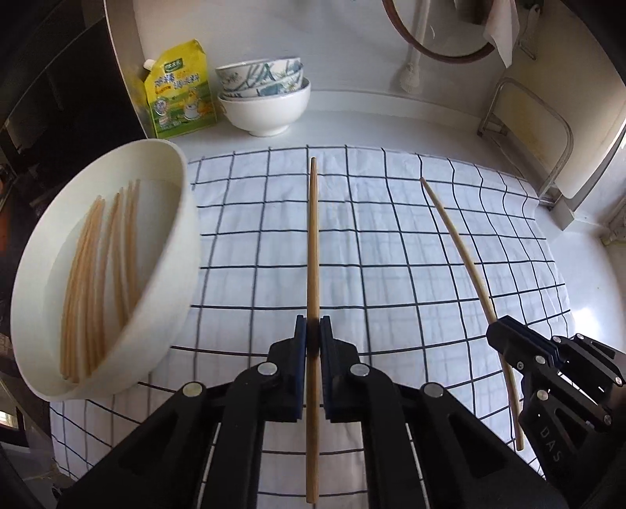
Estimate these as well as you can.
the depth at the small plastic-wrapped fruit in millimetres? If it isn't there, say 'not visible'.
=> not visible
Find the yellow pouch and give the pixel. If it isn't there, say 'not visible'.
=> (178, 98)
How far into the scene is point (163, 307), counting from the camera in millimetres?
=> Maybe 131 mm.
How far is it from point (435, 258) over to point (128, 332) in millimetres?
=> Approximately 259 mm.
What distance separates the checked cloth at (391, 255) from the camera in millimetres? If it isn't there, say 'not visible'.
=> It's about 220 mm away.
